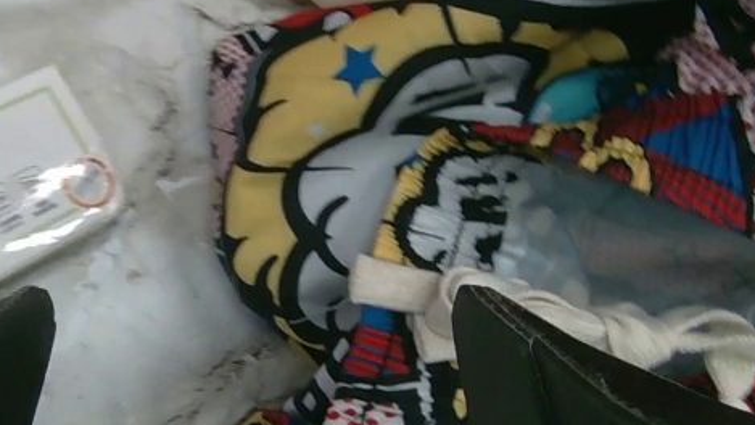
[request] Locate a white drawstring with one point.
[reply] <633, 335>
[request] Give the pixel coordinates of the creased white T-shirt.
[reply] Not in frame
